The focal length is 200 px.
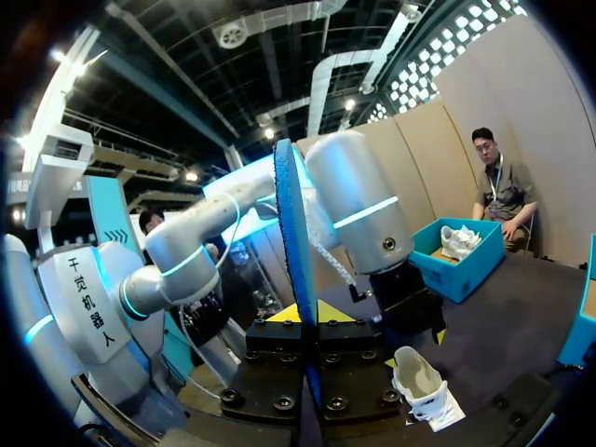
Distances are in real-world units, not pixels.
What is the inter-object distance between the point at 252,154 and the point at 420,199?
5447 mm

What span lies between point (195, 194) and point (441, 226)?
6907 mm

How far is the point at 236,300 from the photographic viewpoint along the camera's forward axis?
2217mm

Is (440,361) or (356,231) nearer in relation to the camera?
(356,231)

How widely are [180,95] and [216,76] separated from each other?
2.590 feet

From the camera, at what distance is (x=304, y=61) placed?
313.5cm

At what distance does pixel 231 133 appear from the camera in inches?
191.72

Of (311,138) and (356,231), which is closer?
(356,231)

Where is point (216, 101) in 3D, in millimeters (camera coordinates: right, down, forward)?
(-2113, -2855, 3309)

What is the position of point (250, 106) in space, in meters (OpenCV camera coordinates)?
(-1.575, -3.147, 4.152)

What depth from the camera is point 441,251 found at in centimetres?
74.2

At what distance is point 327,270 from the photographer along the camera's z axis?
6.858ft

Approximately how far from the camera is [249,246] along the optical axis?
2.20m

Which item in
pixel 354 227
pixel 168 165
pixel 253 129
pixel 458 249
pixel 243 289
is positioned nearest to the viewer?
pixel 354 227

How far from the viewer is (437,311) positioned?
0.24 meters

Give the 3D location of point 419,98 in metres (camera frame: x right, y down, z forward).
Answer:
(2.598, -3.147, 3.402)

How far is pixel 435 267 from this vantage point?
53.1 cm

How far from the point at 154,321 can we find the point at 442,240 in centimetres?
110.7

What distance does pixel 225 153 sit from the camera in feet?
16.51

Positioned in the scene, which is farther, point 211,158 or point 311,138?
point 211,158

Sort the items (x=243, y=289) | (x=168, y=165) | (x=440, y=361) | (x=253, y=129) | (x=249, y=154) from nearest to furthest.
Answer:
(x=440, y=361), (x=243, y=289), (x=168, y=165), (x=253, y=129), (x=249, y=154)

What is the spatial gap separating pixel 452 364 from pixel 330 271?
1.82 m

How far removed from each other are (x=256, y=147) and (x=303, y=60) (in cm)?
343.0
